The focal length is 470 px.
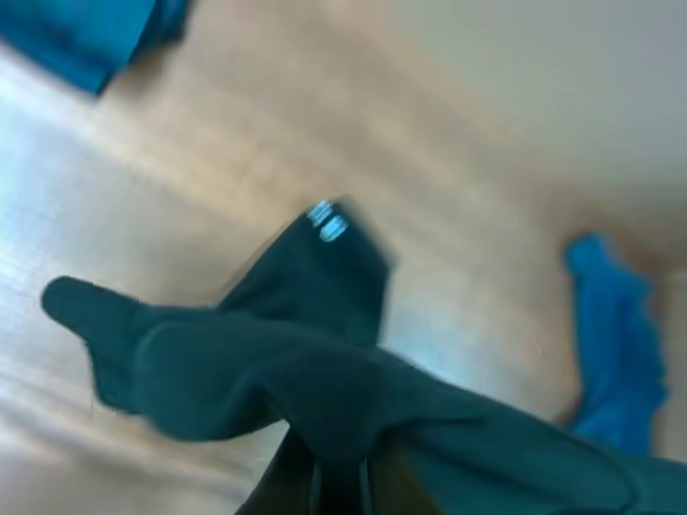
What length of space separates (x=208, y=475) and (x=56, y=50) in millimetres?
428

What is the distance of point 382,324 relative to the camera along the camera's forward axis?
0.596m

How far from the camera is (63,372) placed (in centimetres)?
40.6

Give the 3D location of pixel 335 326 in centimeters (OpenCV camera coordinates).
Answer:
(-0.9, 8.2, 54.8)

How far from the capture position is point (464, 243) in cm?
70.6

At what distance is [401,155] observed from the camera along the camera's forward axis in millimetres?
674

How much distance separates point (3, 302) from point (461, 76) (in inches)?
25.66

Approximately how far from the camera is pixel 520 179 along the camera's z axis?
2.670 feet

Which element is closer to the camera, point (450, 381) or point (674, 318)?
point (450, 381)

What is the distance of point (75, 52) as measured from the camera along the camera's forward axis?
427 mm

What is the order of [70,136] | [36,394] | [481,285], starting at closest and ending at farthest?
[36,394] < [70,136] < [481,285]

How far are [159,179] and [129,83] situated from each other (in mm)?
107

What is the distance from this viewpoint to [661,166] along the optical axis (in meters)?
0.749

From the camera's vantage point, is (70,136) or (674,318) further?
(674,318)

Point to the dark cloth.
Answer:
(315, 386)

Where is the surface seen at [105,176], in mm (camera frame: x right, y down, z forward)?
(-235, -80, 457)

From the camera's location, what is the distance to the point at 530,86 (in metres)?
0.689

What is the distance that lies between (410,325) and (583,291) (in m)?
0.408
